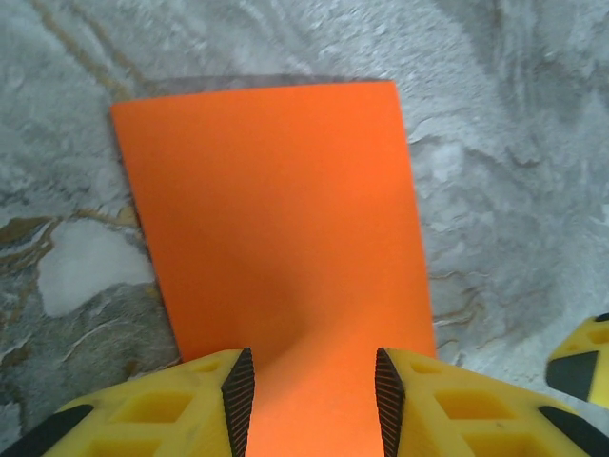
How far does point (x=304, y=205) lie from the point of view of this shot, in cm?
10.7 cm
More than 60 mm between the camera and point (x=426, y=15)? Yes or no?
Yes
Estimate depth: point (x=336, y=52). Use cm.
11.5 cm
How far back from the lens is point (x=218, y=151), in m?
0.090 m
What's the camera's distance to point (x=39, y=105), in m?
0.070 m
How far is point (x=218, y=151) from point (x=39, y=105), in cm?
3.6 cm
